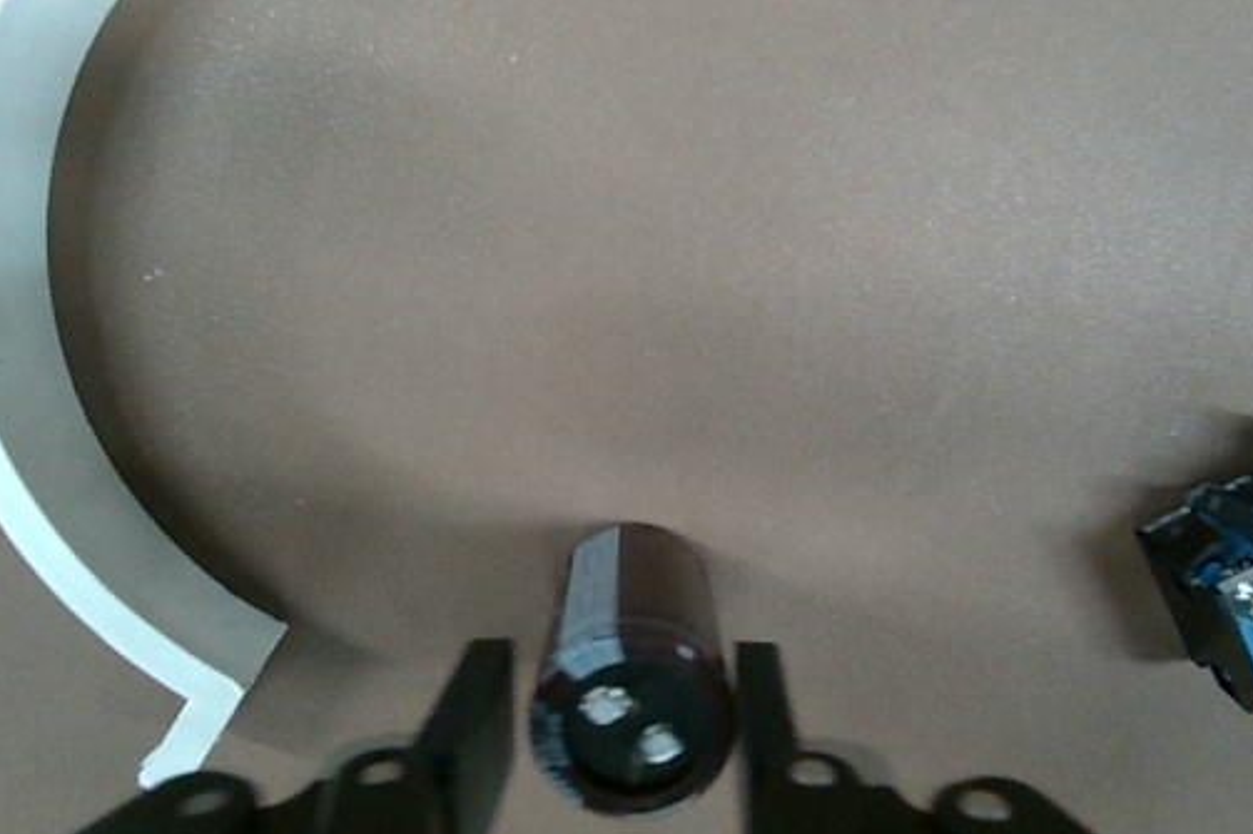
the capacitor near column 624, row 655 camera range: 5.2 in
estimated width of the capacitor near column 624, row 655: 1.0 in
